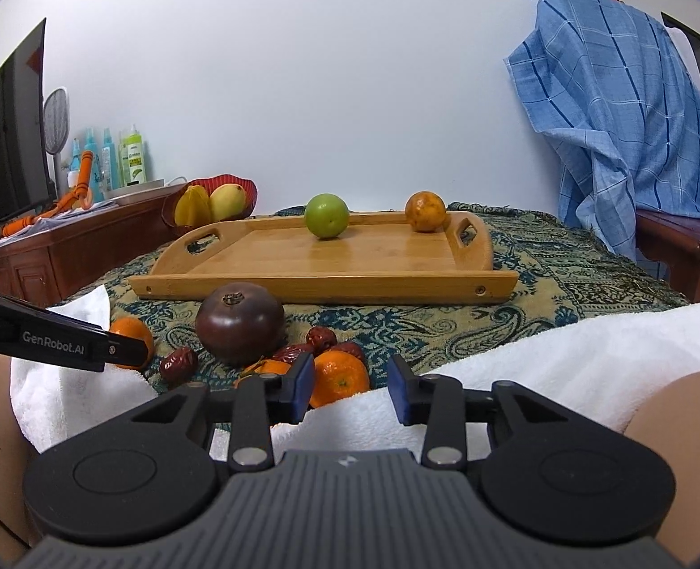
Along the viewing direction, how far away is pixel x=578, y=45, in metres?
0.476 m
Please tell me the depth of pixel x=177, y=198 as seen from the camera. I need it in metres.
0.684 m
What is the depth separation between pixel x=83, y=190 and pixel x=150, y=113, the farther of the two, in metres?
0.301 m
